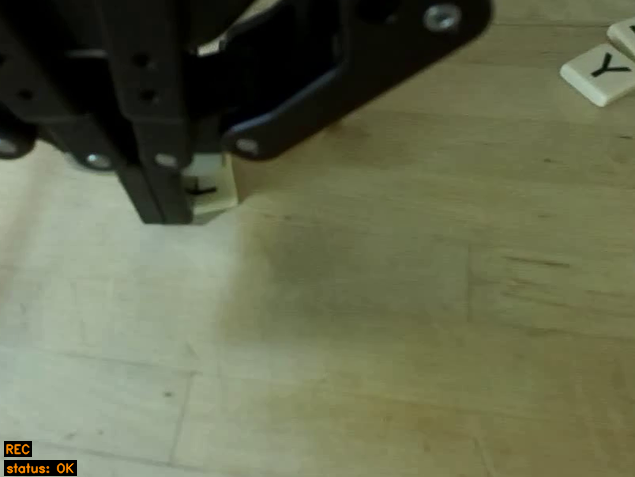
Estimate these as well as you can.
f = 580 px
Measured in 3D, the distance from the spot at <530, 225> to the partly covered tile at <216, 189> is 90 millimetres.
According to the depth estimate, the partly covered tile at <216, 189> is 172 millimetres from the camera.
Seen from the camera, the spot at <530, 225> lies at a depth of 167 millimetres.
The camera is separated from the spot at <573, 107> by 188 millimetres.
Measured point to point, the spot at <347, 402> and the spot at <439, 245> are 51 millimetres apart.
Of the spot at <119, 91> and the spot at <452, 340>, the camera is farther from the spot at <452, 340>.
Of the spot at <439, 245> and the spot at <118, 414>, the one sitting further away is the spot at <439, 245>.
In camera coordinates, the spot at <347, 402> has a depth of 143 millimetres.
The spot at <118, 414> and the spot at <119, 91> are 86 millimetres apart.
